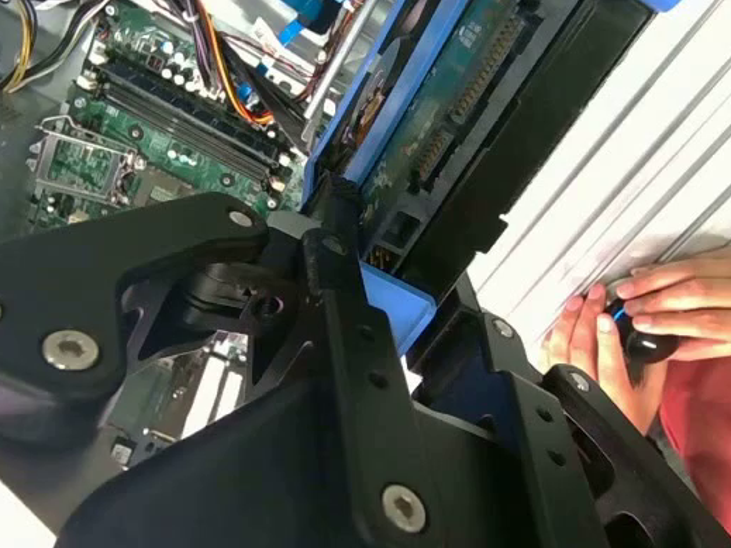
the disk at (465, 86) depth from viewpoint (centimetres) = 11.1
straight-line distance the spot at pixel (231, 126) to the disk at (465, 86) (centimetres) = 31.5
line length the spot at pixel (692, 230) to the spot at pixel (611, 428) (centimetres) = 43.8
the spot at pixel (690, 536) distance to camera (centimetres) = 9.0
